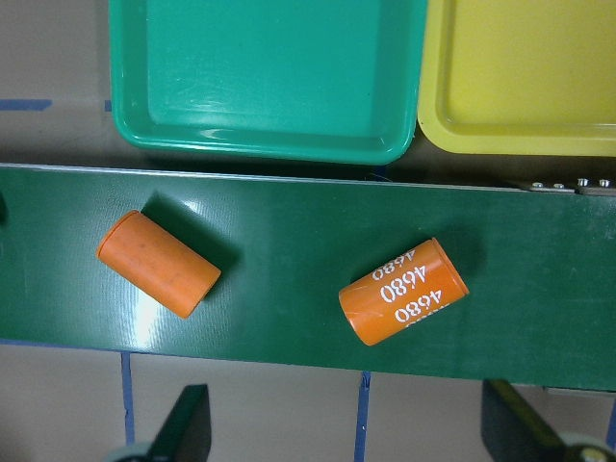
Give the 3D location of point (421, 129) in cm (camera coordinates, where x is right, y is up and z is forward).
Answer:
(9.4, 8.6, 37.8)

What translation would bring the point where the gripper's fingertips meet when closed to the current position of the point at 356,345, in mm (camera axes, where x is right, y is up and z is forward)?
(25, -32, 193)

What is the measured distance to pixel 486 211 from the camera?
322 millimetres

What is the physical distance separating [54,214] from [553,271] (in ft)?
1.264

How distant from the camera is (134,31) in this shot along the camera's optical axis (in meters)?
0.370

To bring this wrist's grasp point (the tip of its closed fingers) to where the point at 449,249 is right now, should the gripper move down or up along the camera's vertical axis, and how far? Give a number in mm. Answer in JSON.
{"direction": "up", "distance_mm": 44}

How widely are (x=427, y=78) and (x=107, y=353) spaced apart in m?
0.399

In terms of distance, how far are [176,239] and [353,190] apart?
5.55 inches

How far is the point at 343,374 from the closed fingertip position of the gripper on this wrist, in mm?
286

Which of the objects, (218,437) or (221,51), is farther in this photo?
(218,437)

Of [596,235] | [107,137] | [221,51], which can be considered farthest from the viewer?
[107,137]

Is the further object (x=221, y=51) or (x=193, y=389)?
(x=221, y=51)

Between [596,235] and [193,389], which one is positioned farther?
[596,235]

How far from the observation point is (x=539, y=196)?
31.7cm

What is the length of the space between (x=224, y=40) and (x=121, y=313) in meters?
0.243

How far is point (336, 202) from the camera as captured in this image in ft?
1.085

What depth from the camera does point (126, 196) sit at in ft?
1.144

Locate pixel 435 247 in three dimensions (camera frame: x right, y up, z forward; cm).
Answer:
(8.6, -1.1, 30.6)

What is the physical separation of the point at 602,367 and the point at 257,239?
28.1 centimetres

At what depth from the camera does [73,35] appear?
1.271 feet

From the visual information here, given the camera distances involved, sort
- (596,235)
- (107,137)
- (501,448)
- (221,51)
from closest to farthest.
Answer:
1. (501,448)
2. (596,235)
3. (221,51)
4. (107,137)

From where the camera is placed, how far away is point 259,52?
373mm

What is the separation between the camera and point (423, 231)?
32.9 cm

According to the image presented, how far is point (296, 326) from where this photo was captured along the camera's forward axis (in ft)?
1.169

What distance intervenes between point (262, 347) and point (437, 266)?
15.7 centimetres

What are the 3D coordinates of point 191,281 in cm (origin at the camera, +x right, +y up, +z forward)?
(-8.8, -3.7, 33.1)

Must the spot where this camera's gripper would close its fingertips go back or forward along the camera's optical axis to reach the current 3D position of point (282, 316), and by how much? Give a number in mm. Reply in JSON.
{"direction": "forward", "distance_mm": 196}
